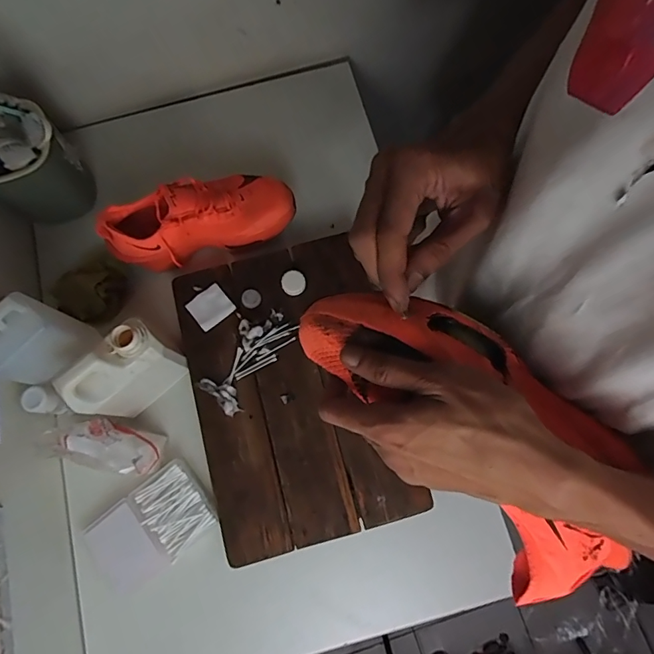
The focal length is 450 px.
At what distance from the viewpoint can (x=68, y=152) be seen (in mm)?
678

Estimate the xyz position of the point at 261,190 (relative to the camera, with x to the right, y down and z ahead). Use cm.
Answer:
(-10.0, -20.9, 69.0)

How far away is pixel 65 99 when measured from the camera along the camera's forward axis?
0.754 m

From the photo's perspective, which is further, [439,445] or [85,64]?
[85,64]

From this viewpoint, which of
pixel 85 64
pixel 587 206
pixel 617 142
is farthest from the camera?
pixel 85 64

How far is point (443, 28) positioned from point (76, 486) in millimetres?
998

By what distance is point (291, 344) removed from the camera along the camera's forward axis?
651 millimetres

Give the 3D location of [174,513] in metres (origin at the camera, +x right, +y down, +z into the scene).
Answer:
(-0.210, 0.256, 0.616)

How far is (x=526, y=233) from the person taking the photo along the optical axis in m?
0.270

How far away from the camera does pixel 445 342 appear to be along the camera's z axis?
290mm

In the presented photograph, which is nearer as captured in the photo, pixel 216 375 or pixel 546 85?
pixel 546 85

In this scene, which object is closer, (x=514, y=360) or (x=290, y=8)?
(x=514, y=360)

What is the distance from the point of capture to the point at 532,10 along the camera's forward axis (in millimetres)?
811

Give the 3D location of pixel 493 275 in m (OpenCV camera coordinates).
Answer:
(0.114, -0.035, 0.309)

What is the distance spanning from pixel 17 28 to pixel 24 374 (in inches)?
19.47

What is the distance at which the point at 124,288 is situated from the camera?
71.4 centimetres

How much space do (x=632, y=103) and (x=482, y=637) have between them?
4.805ft

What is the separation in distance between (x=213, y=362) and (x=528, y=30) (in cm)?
81.6

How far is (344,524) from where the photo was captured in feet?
1.945

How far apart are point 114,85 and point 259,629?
878 millimetres

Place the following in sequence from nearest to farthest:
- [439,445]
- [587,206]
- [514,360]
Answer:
[587,206]
[439,445]
[514,360]

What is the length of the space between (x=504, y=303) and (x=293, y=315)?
38.7 centimetres

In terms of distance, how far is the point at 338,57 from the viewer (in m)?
0.821
